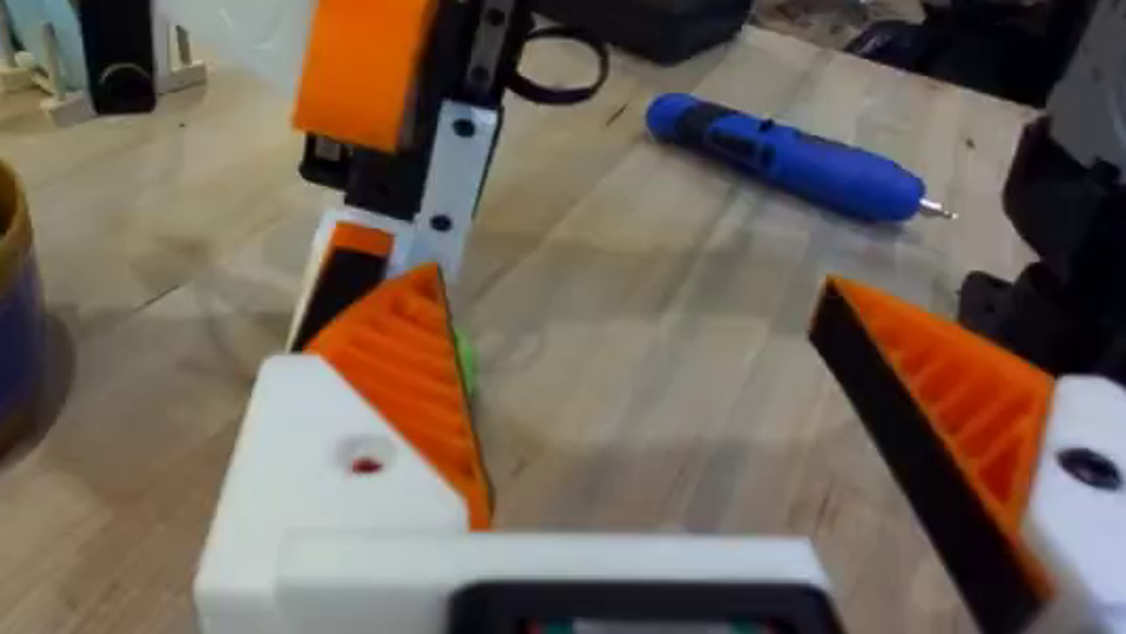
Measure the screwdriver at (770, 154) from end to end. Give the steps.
Physical size ≈ 24.4 cm
Opposite edges: (647, 113), (954, 215)
Size in the image = sqrt((954 - 647)^2 + (215 - 113)^2) = 324 px
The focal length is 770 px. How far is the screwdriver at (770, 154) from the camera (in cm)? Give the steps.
Depth = focal length * physical size / size in the image = 770 * 24.4 / 324 = 58.0 cm
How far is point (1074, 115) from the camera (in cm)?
30.3
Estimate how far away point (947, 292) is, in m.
0.508
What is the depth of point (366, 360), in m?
0.130
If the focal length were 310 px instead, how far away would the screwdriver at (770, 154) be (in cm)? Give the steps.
Depth = focal length * physical size / size in the image = 310 * 24.4 / 324 = 23.3 cm
